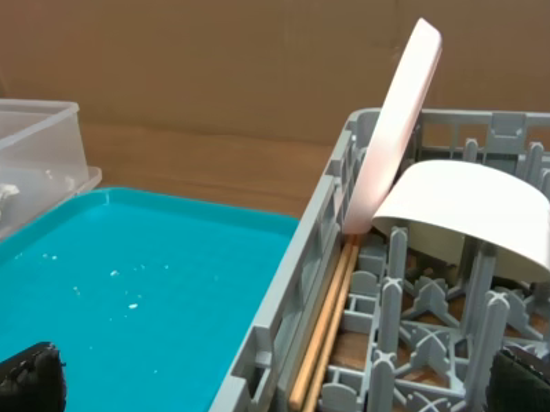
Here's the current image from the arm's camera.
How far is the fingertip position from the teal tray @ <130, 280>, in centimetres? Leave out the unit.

33.2

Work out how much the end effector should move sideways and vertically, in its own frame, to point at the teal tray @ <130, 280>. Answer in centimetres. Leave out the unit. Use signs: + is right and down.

-13.1, 15.6

